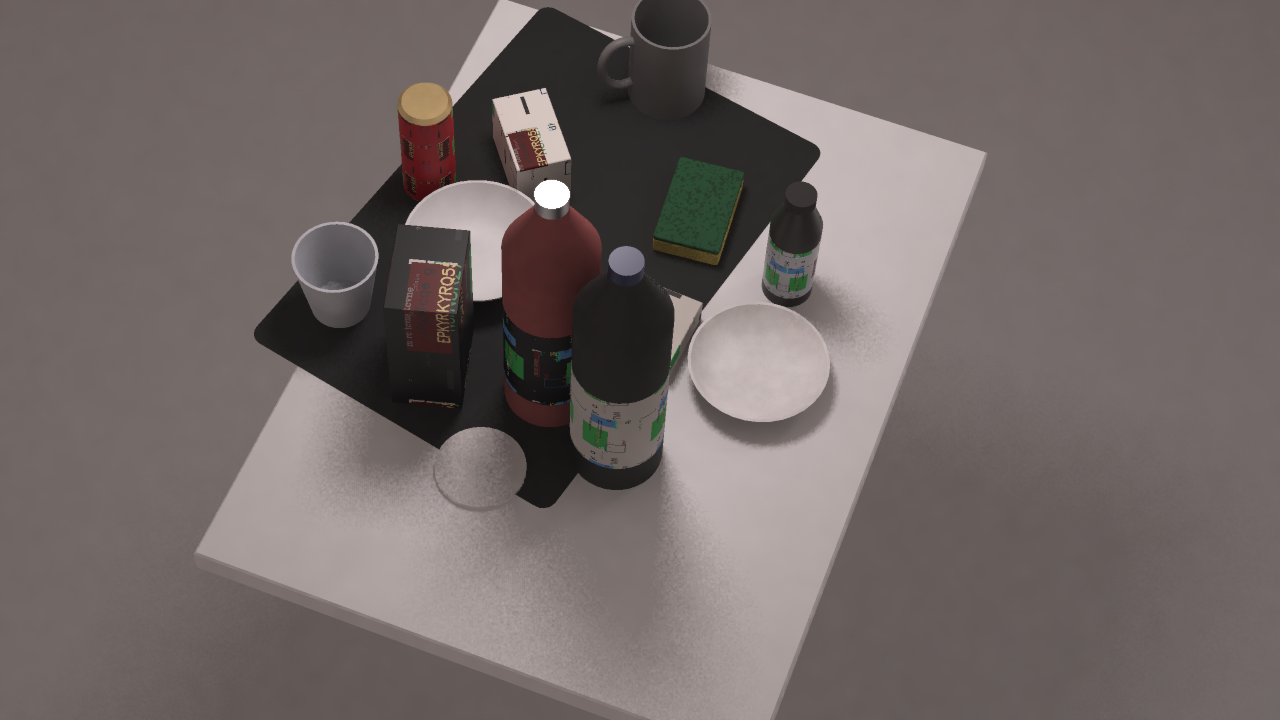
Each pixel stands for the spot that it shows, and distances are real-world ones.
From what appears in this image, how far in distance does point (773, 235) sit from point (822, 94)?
1.18 m

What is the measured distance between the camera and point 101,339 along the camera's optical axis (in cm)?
309.3

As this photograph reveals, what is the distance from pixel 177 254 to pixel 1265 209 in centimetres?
151.2

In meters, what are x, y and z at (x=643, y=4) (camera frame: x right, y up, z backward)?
(0.004, 0.360, -2.363)

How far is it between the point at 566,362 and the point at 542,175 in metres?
0.27

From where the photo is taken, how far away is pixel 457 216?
7.637 ft

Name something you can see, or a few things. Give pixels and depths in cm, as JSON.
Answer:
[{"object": "can", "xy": [426, 139], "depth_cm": 225.6}, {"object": "cup", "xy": [336, 272], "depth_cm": 228.2}]

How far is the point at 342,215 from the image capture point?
3.21 m

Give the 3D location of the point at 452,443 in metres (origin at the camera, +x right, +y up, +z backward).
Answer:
(-0.176, -0.078, -2.195)

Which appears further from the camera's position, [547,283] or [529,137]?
[529,137]

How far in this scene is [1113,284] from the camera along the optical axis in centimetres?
320.2

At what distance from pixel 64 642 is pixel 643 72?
107.0 cm

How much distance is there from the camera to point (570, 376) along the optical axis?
2.15 meters

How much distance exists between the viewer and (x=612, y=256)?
1.94 meters

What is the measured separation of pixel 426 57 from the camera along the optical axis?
3.37 meters

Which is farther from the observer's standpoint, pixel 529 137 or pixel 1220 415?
pixel 1220 415

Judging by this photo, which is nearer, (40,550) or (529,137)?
(529,137)

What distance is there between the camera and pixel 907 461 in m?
3.04
